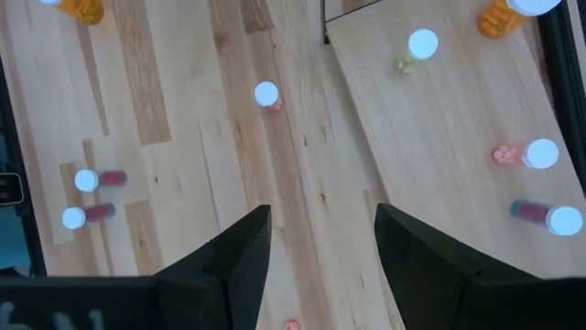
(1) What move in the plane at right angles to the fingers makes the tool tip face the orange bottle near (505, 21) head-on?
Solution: right 20.3 centimeters and up 8.8 centimeters
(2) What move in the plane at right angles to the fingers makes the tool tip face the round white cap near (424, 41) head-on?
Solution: right 10.8 centimeters and up 6.8 centimeters
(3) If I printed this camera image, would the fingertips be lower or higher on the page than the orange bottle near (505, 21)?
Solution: lower
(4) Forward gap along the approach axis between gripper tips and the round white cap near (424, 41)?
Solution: ~20.1 centimeters
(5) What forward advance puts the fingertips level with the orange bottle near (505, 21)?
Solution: ~23.7 centimeters
